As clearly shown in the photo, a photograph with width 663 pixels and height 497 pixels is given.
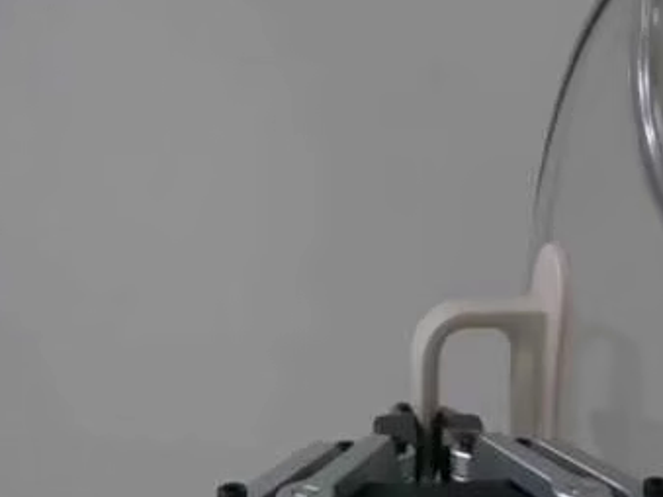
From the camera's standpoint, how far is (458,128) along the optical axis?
52.2 centimetres

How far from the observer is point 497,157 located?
1.711 ft

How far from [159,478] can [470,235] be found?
0.342 m

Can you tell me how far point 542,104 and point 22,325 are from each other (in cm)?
47.3

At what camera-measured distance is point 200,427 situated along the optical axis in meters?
0.563

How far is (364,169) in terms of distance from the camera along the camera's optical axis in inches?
20.89

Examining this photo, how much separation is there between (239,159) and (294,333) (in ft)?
0.496

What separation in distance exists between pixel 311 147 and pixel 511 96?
168 millimetres

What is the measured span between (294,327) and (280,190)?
115 millimetres

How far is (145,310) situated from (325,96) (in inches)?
9.16

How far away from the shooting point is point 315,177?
0.534 meters

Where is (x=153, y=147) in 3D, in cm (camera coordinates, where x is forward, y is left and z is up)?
(54.3, 14.3, 8.2)

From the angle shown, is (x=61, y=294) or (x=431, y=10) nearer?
(x=431, y=10)

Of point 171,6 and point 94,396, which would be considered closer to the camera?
point 171,6

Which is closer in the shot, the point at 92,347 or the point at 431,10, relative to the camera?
the point at 431,10

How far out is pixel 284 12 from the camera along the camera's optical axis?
522 mm

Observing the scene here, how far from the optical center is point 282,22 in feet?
1.716

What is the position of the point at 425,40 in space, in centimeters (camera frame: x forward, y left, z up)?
(51.7, -7.7, 16.7)

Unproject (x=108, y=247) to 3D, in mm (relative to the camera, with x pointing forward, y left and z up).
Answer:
(554, 184, 0)

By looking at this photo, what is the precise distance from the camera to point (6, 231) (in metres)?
0.560

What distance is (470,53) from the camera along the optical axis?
51.5 centimetres
